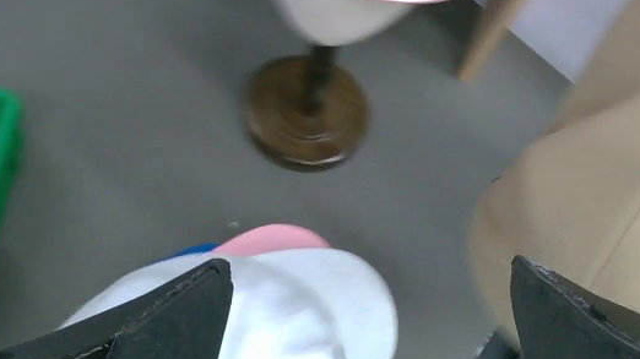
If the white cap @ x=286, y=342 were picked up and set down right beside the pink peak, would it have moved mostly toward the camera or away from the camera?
away from the camera
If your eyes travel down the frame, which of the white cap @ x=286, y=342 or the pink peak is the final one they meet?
the white cap
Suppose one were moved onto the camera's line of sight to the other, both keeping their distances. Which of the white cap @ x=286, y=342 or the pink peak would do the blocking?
the white cap
